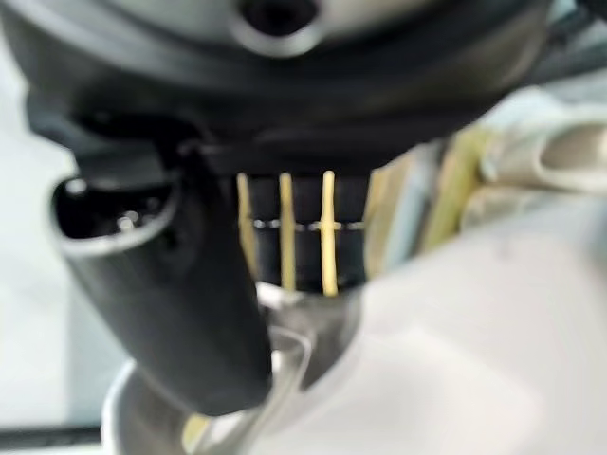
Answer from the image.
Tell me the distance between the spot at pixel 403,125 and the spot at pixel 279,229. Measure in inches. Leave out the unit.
3.4
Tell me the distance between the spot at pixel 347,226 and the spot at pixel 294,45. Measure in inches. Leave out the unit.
3.6
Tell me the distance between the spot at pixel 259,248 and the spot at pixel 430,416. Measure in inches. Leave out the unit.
8.1
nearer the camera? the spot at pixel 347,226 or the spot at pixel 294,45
spot at pixel 294,45
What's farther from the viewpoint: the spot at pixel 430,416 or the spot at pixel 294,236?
spot at pixel 430,416
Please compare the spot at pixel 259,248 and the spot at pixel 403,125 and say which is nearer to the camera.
spot at pixel 403,125
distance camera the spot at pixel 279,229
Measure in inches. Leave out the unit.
5.3
